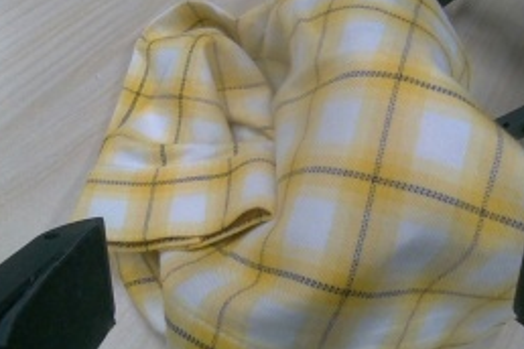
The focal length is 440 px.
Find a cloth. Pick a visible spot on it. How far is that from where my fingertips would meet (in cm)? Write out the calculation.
Where the fingertips would meet: at (307, 234), depth ≈ 11.4 cm
Cloth: at (317, 193), depth ≈ 11.7 cm
Ahead = object depth − fingertip depth = 11.7 − 11.4 = 0.3 cm
Right of the fingertips ≈ 0.3 cm
Down from the fingertips ≈ -1.1 cm
Total distance = √(ahead² + right² + down²) = √(0.3² + 0.3² + (-1.1)²) = 1.2 cm
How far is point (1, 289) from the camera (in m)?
0.06
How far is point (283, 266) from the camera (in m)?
0.12
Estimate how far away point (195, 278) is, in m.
0.13
